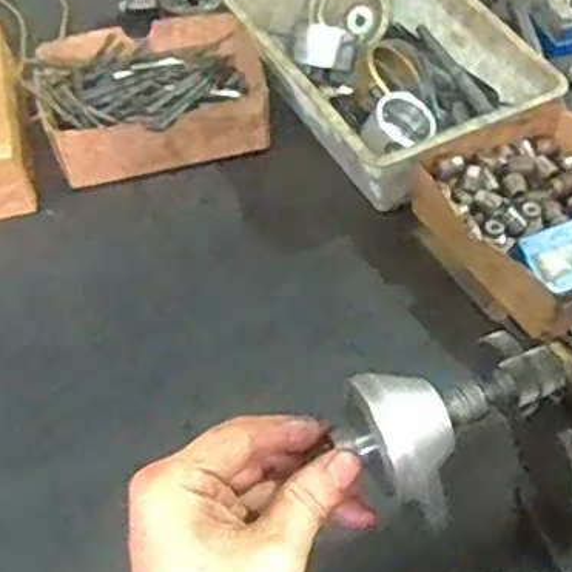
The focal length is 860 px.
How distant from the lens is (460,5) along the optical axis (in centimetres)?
71.5

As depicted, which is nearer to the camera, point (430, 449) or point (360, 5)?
point (430, 449)

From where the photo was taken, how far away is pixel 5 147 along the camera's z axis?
64.5 cm

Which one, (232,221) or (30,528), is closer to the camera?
(30,528)

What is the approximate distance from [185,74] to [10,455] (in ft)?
1.13

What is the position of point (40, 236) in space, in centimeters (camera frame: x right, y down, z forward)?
(-18.2, -3.5, 66.9)

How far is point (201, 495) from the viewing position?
12.05 inches

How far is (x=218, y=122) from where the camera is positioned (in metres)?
0.67

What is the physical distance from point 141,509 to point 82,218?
0.41 m

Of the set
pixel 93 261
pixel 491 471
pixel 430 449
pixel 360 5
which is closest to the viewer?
pixel 430 449

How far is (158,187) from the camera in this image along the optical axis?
0.69 metres

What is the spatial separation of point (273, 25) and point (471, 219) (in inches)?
9.81

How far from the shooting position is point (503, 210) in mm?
617

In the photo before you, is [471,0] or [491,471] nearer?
[491,471]

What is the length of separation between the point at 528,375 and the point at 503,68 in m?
0.40

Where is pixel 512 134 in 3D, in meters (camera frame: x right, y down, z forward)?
(0.174, -0.115, 0.659)

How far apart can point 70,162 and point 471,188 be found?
0.30 meters

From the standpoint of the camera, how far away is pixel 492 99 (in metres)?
0.69

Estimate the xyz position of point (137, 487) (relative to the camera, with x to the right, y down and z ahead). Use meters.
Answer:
(-0.053, 0.073, 0.309)

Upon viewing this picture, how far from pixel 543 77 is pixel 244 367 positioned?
1.036 ft

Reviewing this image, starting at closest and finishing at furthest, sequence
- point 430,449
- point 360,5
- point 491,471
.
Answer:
point 430,449
point 491,471
point 360,5

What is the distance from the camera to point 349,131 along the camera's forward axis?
614 mm

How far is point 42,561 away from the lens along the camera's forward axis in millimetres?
500
